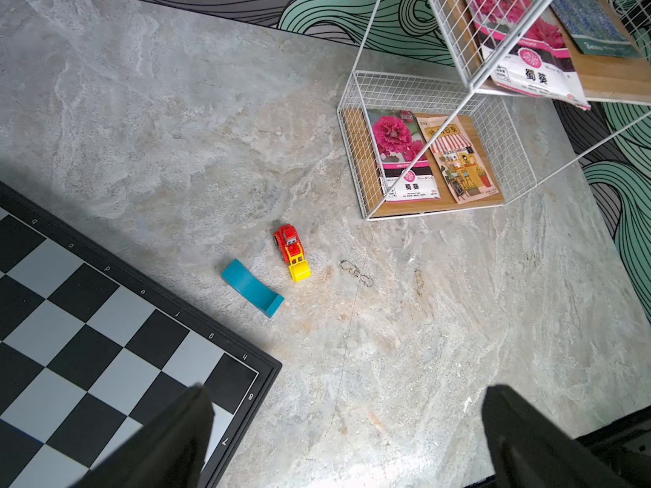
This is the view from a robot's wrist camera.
[request] Hand placement for shoving the red-yellow toy vehicle away from the gripper: right or left side of it, from the camera's view? Answer in JSON.
[reply] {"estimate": "right"}
[request] Would tapping the chessboard near column 76, row 346 from the left move it closer to the middle of the image? Answer in JSON.
[reply] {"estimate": "yes"}
